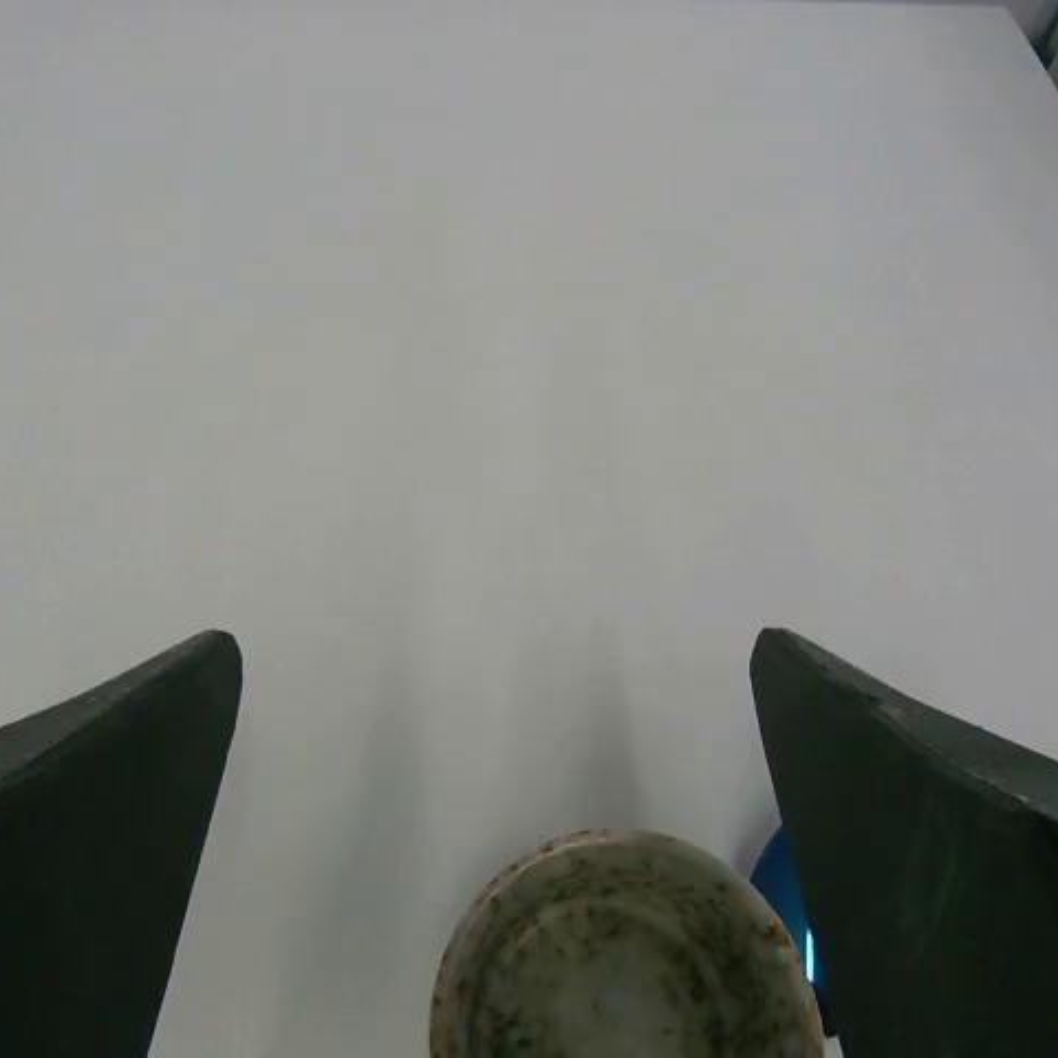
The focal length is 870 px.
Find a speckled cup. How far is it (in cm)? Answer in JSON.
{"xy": [618, 942], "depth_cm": 19.4}
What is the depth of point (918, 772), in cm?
9.3
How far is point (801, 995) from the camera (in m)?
0.159
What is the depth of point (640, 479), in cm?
27.3
